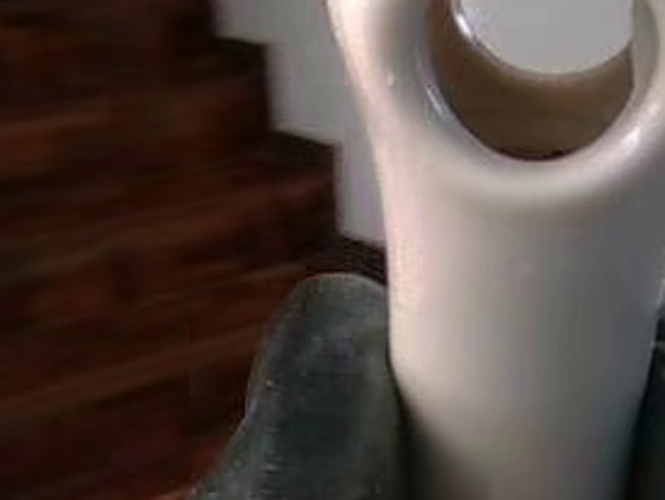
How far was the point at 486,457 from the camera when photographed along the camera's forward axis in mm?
73

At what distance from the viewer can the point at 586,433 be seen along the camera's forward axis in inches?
2.89

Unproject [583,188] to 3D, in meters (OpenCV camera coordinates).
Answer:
(0.016, -0.004, 0.063)

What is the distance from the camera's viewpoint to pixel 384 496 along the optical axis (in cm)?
6.4

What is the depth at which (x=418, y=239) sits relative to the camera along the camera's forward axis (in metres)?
0.069

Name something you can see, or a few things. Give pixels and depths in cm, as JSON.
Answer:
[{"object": "broom handle", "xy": [535, 180], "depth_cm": 6.4}]

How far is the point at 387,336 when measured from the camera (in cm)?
7.8

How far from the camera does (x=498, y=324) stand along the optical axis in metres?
0.068

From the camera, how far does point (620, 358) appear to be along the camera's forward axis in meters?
0.071

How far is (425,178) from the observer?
0.066 metres
